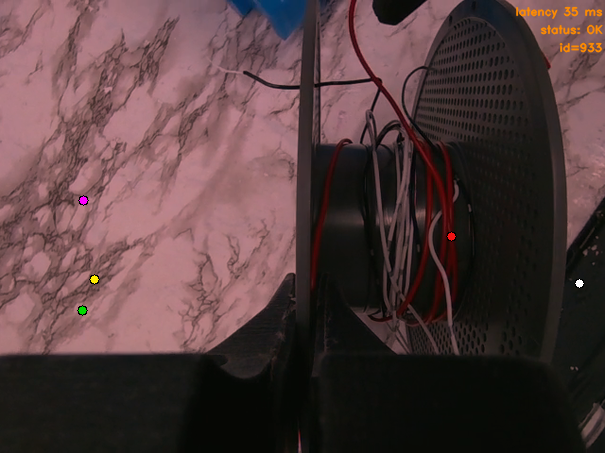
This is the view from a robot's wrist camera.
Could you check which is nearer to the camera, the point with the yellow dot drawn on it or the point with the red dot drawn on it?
The point with the yellow dot drawn on it and the point with the red dot drawn on it differ in depth, and the closer of them is the point with the red dot drawn on it.
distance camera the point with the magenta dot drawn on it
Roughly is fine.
From the viewpoint of this photo, the point with the magenta dot drawn on it is 383 mm away.
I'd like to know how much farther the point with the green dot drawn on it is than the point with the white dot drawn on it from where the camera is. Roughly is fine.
The extra depth of the point with the green dot drawn on it over the point with the white dot drawn on it is 107 mm.
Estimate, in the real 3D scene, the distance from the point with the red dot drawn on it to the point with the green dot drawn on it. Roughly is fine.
Measured point to point, the point with the red dot drawn on it and the point with the green dot drawn on it are 340 mm apart.
